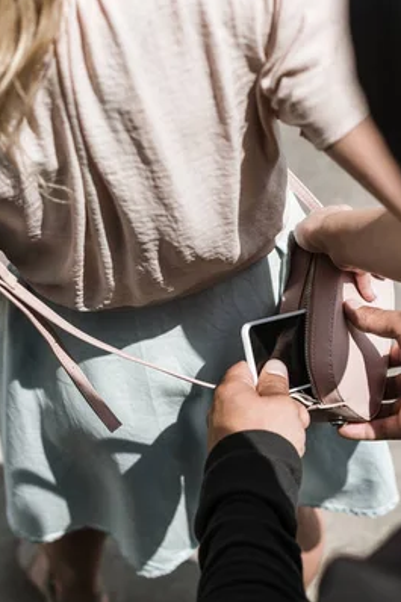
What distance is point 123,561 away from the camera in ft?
6.79

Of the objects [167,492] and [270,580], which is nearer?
[270,580]

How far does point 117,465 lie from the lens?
1369mm

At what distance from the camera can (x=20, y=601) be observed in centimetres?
204

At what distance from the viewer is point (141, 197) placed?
101 cm

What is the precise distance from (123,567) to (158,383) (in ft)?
2.87

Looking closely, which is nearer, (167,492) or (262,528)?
(262,528)

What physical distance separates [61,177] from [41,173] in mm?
20

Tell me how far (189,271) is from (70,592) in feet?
3.08

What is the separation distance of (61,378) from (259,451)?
370 mm

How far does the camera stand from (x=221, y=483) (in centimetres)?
96

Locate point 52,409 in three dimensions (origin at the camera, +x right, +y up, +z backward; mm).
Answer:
(-178, -130, -1345)

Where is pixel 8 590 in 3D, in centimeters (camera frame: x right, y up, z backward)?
(-35, -53, -205)

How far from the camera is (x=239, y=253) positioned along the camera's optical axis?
3.72ft

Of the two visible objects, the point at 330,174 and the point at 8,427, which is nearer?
the point at 8,427

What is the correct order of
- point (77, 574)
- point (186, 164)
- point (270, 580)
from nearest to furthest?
point (270, 580) < point (186, 164) < point (77, 574)

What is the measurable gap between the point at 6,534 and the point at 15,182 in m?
1.27

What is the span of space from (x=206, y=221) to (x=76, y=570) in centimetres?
96

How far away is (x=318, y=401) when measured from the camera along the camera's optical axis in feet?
4.07

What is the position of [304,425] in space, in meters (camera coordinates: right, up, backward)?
(0.11, -0.13, -1.17)

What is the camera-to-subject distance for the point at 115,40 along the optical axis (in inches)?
34.7

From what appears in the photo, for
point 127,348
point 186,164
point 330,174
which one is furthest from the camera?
point 330,174

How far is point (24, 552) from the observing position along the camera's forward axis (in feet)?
6.77
